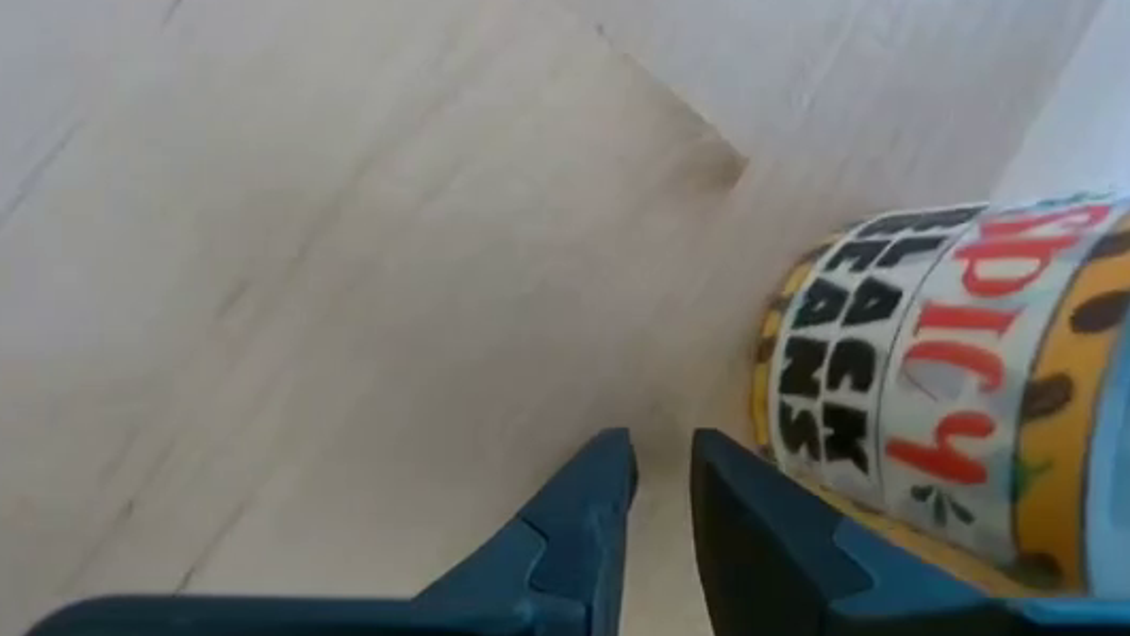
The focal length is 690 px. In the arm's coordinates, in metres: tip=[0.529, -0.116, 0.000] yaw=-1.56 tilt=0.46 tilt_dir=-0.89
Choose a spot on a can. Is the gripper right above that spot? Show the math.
Can: pixel (990, 390)
Where the gripper would land: (650, 460)
Gap right in the image ≈ 0.014 m
Gap up in the image ≈ 0.017 m
Image right, in the arm's axes = (cos(yaw), sin(yaw)) = (cos(-1.56), sin(-1.56)) = (0.011, -1.000)
Image up, in the arm's axes = (-sin(yaw), cos(yaw)) = (1.000, 0.011)
Move = gap right · image right + gap up · image up = 0.014 · (0.011, -1.000) + 0.017 · (1.000, 0.011) = (0.017, -0.014) m
Target = tip + move = (0.529, -0.116) + (0.017, -0.014) = (0.546, -0.130) m
Distance to move = √(0.017² + (-0.014)²) = 0.022 m
Lined up (within 0.02 m)? 0.022 ≥ 0.02, so no
